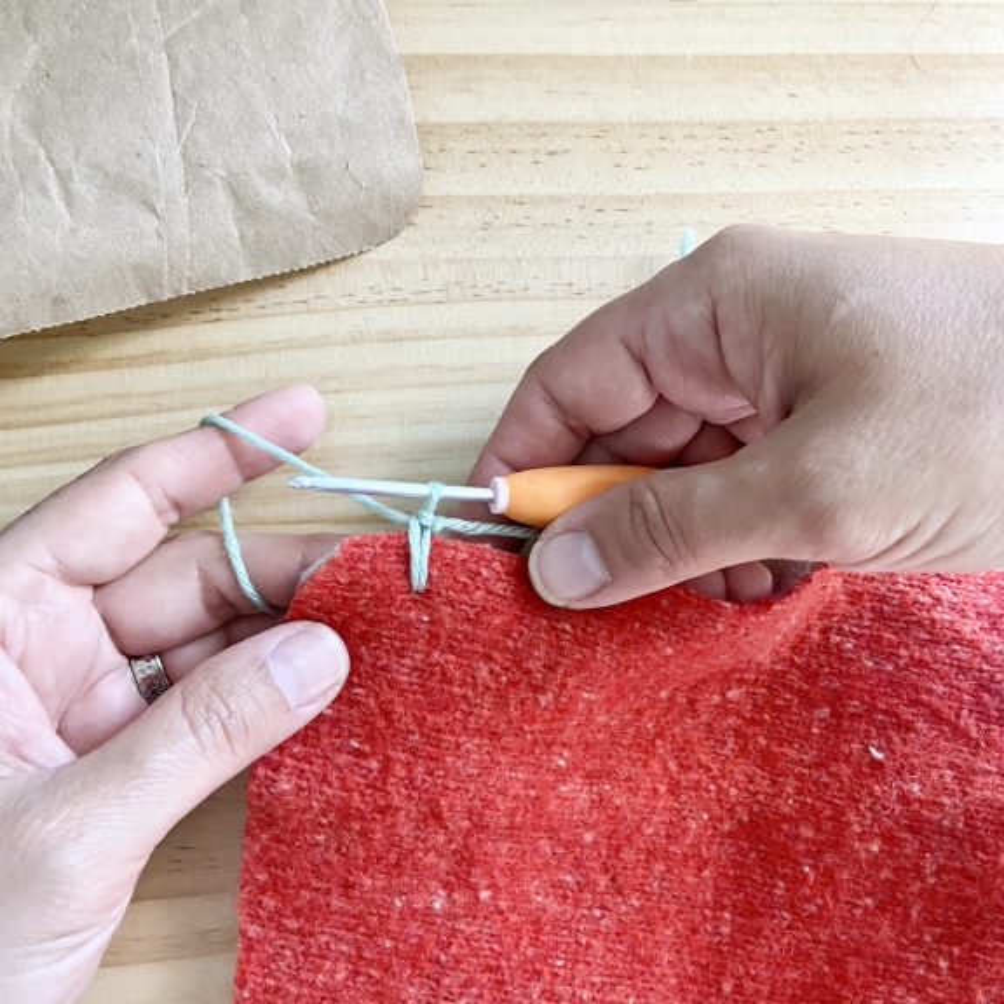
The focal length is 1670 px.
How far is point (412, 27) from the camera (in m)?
0.41
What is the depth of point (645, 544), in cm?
32.8
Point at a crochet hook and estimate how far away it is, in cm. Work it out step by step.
Pixel: (502, 492)
Opposite edges: (290, 485), (652, 471)
Apparent size = sqrt((652 - 290)**2 + (485 - 471)**2) = 362 px
Real size ~ 7.6 cm
Depth = focal length * real size / apparent size = 1670 * 7.6 / 362 = 35.1 cm
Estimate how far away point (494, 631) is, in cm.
35.1
